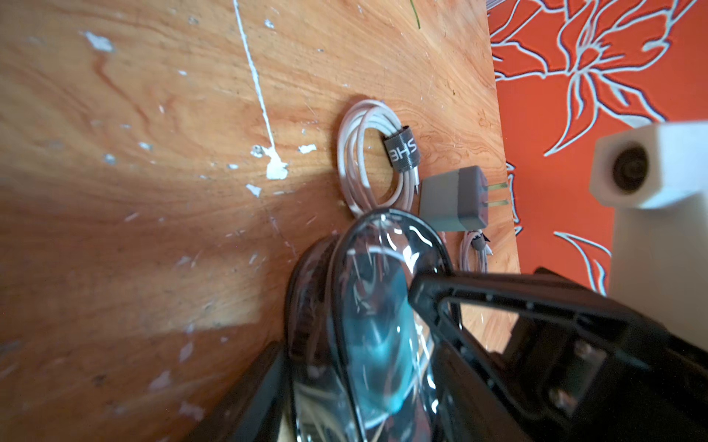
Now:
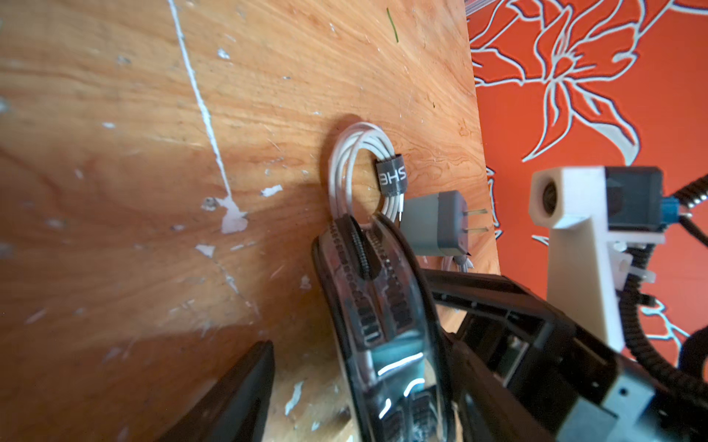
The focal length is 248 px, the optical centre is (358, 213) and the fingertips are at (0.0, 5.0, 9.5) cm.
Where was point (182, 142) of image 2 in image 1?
[236, 95]
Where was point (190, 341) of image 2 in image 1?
[241, 265]
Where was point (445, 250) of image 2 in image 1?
[465, 222]
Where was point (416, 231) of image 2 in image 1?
[437, 205]
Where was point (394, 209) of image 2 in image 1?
[410, 184]
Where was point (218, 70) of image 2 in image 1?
[265, 37]
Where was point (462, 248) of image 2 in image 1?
[482, 222]
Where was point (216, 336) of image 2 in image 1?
[261, 266]
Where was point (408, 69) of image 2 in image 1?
[429, 55]
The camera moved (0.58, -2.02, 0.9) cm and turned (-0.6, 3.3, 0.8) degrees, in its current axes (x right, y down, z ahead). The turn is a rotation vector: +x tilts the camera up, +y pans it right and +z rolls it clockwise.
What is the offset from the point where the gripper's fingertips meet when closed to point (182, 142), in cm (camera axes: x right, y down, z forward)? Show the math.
In image 1: (236, 95)
Lens distortion: small
Without the rotation = (236, 95) rotated by (0.6, -3.3, -0.8) degrees = (215, 90)
Parallax in y = 90 − 142 = -52 px
Pixels from centre = 90 − 213 = -123 px
Depth = (focal length × move down − pixels from centre × move ahead) ÷ parallax = (248 × (-2.02) − (-123) × 0.9) ÷ (-52) = (-500.96 − (-110.7)) ÷ (-52) = -390.26 ÷ (-52) = 7.5 cm
Right of the camera = (x − centre x) × depth ÷ focal length = (182 − 358) × 7.5 ÷ 248 = -5.3 cm
Down from the camera = (y − centre y) × depth ÷ focal length = (142 − 213) × 7.5 ÷ 248 = -2.1 cm
Offset = (right, down, depth) − fingertips = (-5.3, -2.1, 7.5) − (0.0, 5.0, 9.5) = (-5.3, -7.1, -2.0) cm
Is that point where the fingertips would close? no
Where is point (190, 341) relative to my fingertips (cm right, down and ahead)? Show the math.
In image 1: (241, 265)
Lens distortion: small
Without the rotation = (241, 265) rotated by (0.6, -3.3, -0.8) degrees = (224, 266)
Parallax in y = 266 − 341 = -75 px
Pixels from centre = 266 − 213 = 53 px
Depth = (focal length × move down − pixels from centre × move ahead) ÷ parallax = (248 × (-2.02) − 53 × 0.9) ÷ (-75) = (-500.96 − 47.7) ÷ (-75) = -548.66 ÷ (-75) = 7.3 cm
Right of the camera ≈ -5.0 cm
Down from the camera ≈ 3.5 cm
Offset = (right, down, depth) − fingertips = (-5.0, 3.5, 7.3) − (0.0, 5.0, 9.5) = (-5.0, -1.5, -2.2) cm
Is that point where the fingertips would close? no
